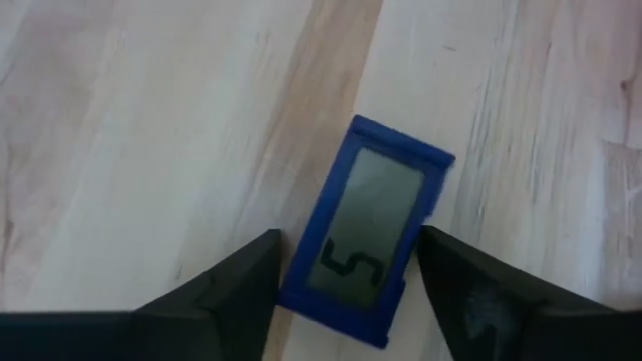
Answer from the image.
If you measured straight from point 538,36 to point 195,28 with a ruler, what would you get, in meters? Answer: 0.119
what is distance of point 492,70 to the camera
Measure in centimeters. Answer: 11.1
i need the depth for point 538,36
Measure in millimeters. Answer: 112
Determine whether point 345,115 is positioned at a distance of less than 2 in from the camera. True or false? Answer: False
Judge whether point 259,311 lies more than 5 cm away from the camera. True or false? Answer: True
